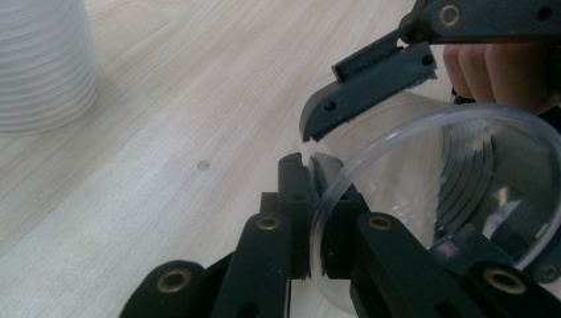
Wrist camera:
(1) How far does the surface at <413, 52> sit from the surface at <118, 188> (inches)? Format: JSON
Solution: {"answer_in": 5.4}
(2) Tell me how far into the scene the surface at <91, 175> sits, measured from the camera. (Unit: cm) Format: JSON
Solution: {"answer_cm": 13.6}
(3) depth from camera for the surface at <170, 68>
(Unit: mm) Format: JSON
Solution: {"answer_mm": 181}
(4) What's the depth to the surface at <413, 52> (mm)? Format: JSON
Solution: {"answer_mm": 80}
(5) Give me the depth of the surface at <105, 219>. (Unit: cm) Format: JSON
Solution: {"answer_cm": 12.9}
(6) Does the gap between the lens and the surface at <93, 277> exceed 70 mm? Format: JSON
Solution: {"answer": true}
